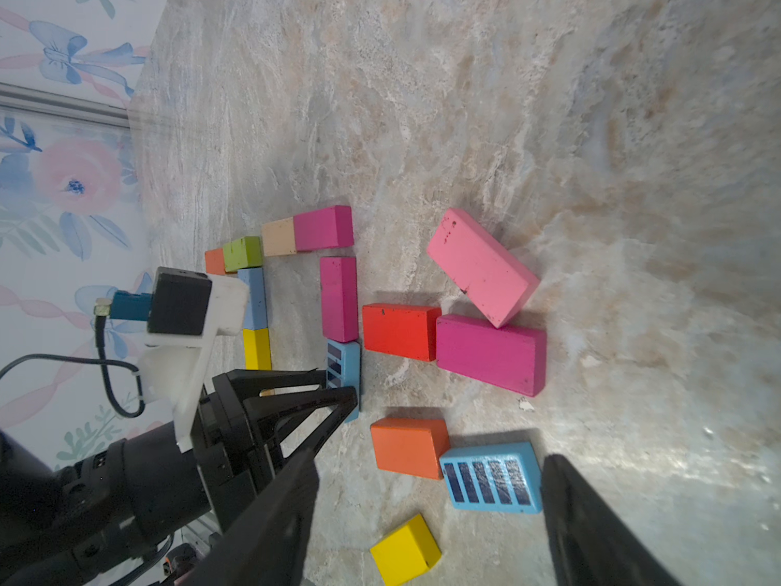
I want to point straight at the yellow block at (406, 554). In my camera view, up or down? down
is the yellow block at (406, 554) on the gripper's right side no
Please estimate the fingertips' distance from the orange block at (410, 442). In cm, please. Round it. 14cm
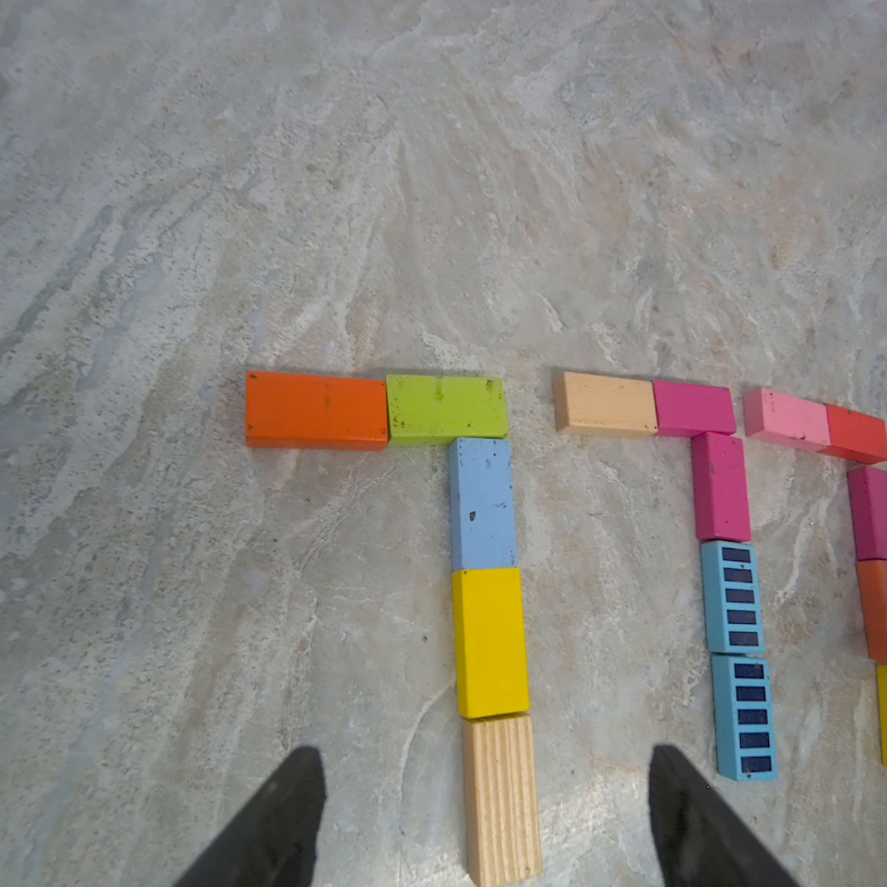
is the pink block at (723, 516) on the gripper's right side yes
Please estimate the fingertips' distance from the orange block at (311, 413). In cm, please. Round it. 17cm
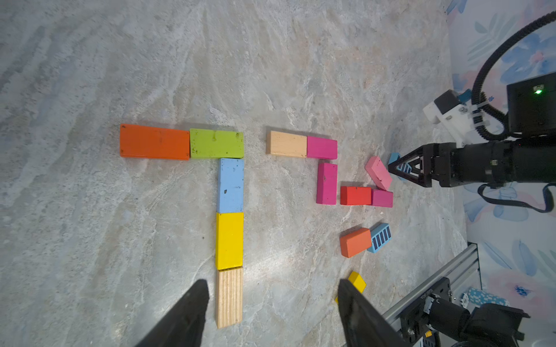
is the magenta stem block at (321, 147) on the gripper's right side yes
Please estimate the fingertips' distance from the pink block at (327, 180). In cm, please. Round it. 22cm
